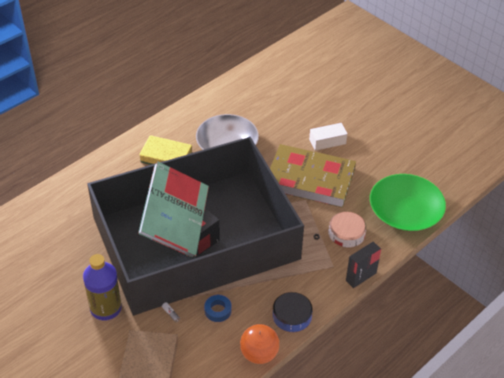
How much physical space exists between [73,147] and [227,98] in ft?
4.07

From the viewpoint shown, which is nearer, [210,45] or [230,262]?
[230,262]

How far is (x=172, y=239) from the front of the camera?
188.5 cm

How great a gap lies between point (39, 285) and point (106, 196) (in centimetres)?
25.3

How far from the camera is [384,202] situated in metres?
2.12

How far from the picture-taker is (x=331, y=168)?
2158 millimetres

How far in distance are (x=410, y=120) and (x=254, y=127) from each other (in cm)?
41.8

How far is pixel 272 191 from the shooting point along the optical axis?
6.690 feet

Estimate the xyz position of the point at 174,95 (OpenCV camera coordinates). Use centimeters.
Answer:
(-32.0, -38.5, 364.6)

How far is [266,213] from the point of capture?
209.2 centimetres

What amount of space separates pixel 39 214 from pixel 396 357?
51.16 inches

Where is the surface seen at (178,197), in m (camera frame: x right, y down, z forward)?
(-0.163, 0.018, 1.955)

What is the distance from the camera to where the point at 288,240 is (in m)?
1.93

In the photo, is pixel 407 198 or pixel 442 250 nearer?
pixel 407 198

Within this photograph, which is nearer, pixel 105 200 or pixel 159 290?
pixel 159 290

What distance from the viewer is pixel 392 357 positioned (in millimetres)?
2818

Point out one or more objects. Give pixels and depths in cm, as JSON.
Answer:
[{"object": "box", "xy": [363, 264], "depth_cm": 190.9}]

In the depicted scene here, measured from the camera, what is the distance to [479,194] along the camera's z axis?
2148 millimetres
